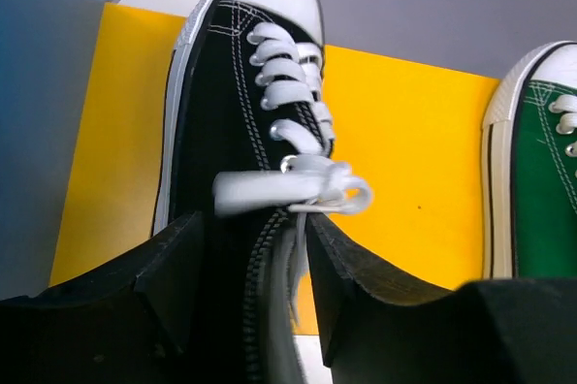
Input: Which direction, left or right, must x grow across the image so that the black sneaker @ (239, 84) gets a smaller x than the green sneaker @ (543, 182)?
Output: right
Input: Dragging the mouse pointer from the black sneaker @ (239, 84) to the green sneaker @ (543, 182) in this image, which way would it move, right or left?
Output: right
